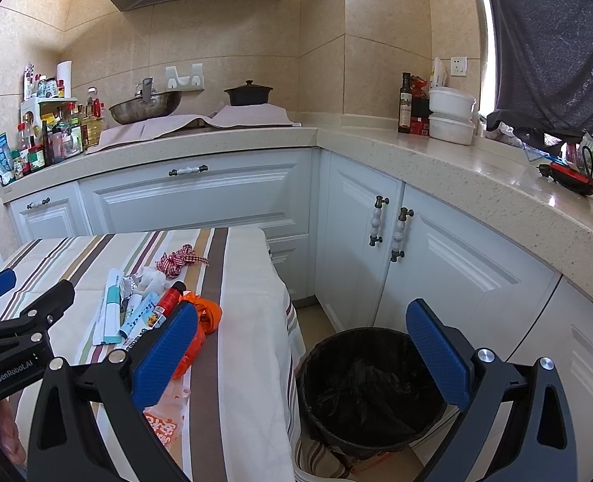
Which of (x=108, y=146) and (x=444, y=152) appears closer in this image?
(x=444, y=152)

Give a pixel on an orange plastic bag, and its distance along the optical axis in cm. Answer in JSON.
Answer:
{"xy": [206, 316], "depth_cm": 26.4}

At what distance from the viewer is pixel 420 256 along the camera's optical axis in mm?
446

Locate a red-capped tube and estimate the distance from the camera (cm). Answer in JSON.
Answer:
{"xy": [169, 297], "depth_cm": 29.8}

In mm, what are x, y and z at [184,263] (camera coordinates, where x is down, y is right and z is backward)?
(37, -185, -388)

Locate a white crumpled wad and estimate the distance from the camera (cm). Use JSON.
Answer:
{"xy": [153, 279], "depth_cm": 31.3}

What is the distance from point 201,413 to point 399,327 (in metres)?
0.481

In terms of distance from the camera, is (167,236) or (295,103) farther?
(295,103)

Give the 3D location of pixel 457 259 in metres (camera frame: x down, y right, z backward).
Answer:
(0.033, 0.265, -0.359)

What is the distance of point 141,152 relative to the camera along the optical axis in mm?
595

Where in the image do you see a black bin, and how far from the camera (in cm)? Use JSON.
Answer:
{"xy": [369, 390], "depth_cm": 46.0}

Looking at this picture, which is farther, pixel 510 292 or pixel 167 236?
pixel 167 236

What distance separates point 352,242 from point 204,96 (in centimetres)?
99.2

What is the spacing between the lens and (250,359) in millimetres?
246

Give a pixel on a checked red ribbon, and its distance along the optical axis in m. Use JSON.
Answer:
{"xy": [179, 258], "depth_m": 0.373}

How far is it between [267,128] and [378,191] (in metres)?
0.381

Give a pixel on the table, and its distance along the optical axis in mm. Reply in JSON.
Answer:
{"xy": [245, 336], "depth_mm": 276}

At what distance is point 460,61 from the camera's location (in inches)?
25.56

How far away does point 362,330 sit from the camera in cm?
49.5

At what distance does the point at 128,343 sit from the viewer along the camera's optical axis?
0.716 ft

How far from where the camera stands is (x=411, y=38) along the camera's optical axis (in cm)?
71.4

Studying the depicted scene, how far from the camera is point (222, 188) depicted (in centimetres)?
74.6

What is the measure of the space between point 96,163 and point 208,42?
0.832 meters
